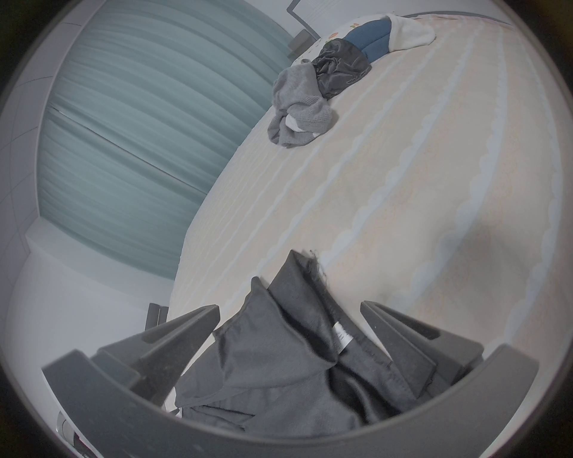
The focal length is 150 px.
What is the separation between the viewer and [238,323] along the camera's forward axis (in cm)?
21.0

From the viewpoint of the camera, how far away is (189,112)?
0.96m

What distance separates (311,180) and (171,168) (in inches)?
61.20

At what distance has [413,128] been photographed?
0.419ft

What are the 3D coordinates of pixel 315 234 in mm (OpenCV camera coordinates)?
(34, 7, 181)

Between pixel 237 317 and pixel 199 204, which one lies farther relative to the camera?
pixel 199 204

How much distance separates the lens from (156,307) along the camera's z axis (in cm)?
158.2

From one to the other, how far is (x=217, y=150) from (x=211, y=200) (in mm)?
713

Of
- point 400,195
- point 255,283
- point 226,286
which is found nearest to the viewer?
point 400,195

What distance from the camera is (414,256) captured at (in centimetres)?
9.8

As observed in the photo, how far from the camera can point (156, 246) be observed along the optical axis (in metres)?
1.66

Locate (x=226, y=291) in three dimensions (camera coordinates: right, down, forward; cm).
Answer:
(-11.9, 12.3, 28.5)

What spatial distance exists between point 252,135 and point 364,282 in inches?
39.12

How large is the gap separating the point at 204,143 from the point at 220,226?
1.14 metres

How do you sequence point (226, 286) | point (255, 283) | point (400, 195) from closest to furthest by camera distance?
point (400, 195)
point (255, 283)
point (226, 286)

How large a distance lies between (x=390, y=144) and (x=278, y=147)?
11.97 inches

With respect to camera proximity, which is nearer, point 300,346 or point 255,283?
point 300,346

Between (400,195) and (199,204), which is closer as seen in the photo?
(400,195)

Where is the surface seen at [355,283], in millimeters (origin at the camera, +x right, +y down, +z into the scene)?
(61, 47, 124)

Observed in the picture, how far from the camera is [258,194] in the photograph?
1.149ft

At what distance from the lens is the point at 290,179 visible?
0.886 ft

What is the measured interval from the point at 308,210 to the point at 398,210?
0.11 m

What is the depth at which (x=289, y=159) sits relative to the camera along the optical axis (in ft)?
1.01
